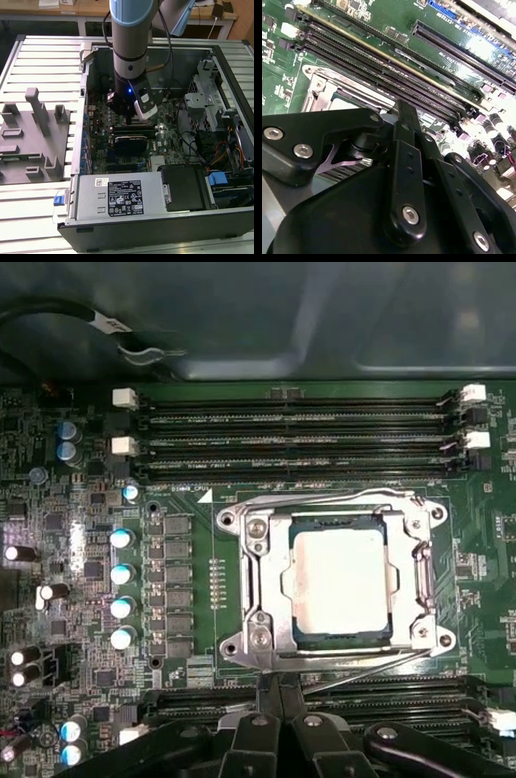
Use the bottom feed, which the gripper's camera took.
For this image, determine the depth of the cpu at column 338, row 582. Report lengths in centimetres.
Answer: The camera sees the cpu at column 338, row 582 at a depth of 18.1cm.
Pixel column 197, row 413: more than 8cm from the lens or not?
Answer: Yep.
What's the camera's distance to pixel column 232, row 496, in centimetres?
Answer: From the lens, pixel column 232, row 496 is about 19.1cm away.
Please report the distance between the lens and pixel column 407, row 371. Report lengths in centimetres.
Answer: The distance from the camera to pixel column 407, row 371 is 19.5cm.
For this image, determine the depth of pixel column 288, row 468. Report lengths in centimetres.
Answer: From the lens, pixel column 288, row 468 is about 19.0cm away.
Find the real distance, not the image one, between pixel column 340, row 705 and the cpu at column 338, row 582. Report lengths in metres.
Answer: Measured in 3D, the distance from pixel column 340, row 705 to the cpu at column 338, row 582 is 0.053m.
